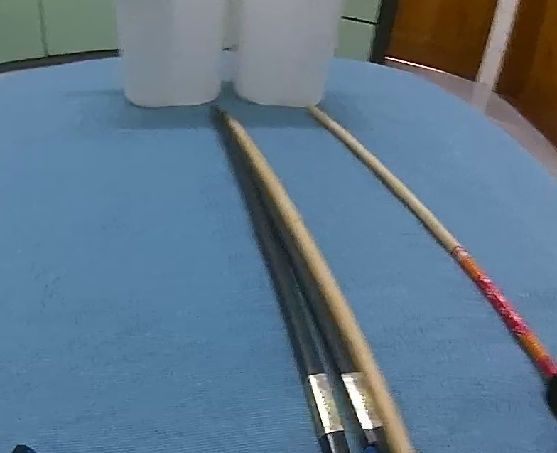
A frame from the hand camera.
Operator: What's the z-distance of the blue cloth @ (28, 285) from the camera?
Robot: 0.145 meters
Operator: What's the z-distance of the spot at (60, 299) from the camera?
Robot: 0.142 meters
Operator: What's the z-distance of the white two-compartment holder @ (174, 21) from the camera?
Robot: 0.236 meters
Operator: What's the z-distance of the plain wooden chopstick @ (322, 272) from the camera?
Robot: 0.167 meters
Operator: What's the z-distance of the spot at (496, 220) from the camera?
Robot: 0.239 meters
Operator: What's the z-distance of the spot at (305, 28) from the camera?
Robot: 0.261 meters
